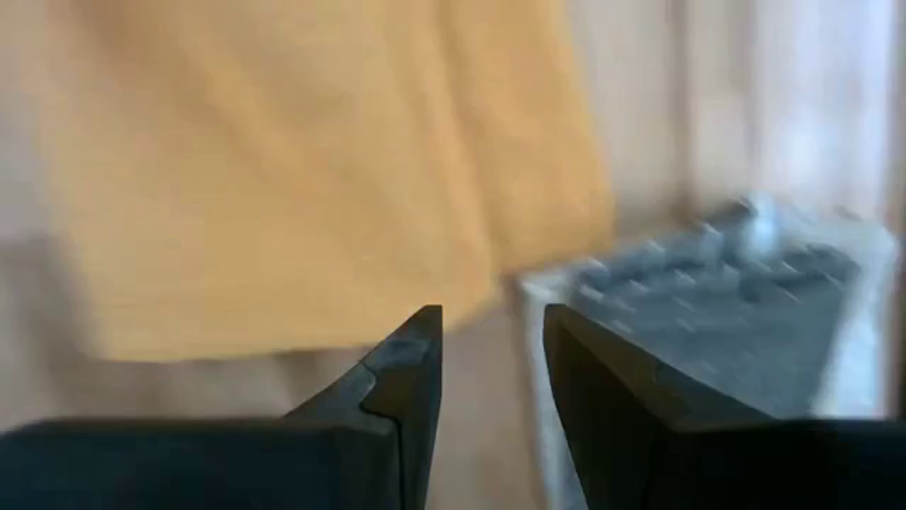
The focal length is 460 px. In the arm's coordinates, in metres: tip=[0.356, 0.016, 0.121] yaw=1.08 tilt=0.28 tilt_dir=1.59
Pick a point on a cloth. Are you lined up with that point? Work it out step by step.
Cloth: at (322, 162)
Going straight down, the gripper lands at: (415, 240)
Gap right in the picture ≈ -0.042 m
Gap up in the picture ≈ 0.038 m
Picture right, in the arm's axes = (cos(yaw), sin(yaw)) = (cos(1.08), sin(1.08)) = (0.471, 0.882)
Picture up, in the arm's axes = (-sin(yaw), cos(yaw)) = (-0.882, 0.471)
Move = gap right × picture right + gap up × picture up = -0.042 × (0.471, 0.882) + 0.038 × (-0.882, 0.471) = (-0.053, -0.019) m
Goal = tip + move = (0.356, 0.016) + (-0.053, -0.019) = (0.303, -0.003) m
Distance to move = √((-0.053)² + (-0.019)²) = 0.056 m
Lined up (within 0.02 m)? 0.056 ≥ 0.02, so no
